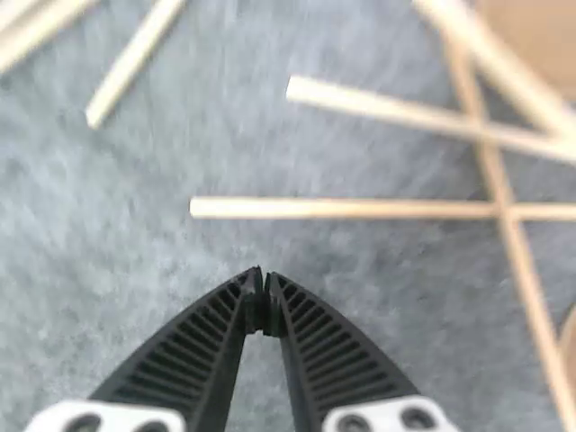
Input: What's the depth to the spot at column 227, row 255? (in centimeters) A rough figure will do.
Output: From where the picture was taken, the spot at column 227, row 255 is about 16 cm away.
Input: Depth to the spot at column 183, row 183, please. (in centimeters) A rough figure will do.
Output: From where the picture was taken, the spot at column 183, row 183 is about 16 cm away.
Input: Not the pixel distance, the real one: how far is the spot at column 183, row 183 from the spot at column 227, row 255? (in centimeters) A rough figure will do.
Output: Measured in 3D, the distance from the spot at column 183, row 183 to the spot at column 227, row 255 is 3 cm.
